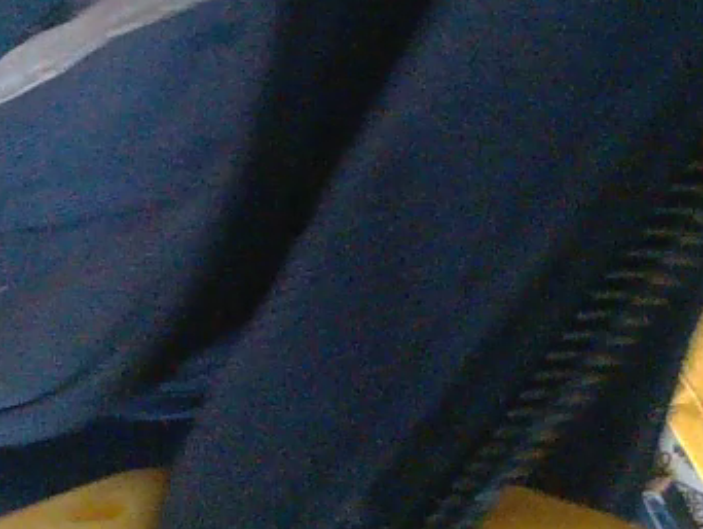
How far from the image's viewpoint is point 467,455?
0.065 m

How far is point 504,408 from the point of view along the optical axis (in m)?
0.065

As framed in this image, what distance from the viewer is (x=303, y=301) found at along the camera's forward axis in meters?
0.069

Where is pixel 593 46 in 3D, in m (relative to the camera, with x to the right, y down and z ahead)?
(0.017, -0.016, 0.059)

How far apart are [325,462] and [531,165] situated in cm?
2.8

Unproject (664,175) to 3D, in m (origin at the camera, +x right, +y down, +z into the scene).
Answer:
(0.023, -0.007, 0.062)

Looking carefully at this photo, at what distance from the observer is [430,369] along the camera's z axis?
63mm

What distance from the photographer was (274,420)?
0.069 metres

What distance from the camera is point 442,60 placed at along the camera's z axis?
0.211 ft

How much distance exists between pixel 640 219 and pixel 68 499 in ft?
0.197

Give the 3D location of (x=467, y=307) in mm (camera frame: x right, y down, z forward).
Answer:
(9, 3, 63)

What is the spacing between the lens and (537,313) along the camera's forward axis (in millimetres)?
63

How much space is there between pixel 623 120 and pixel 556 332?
1.7 centimetres

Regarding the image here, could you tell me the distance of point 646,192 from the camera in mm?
62

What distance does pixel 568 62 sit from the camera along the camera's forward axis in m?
0.060
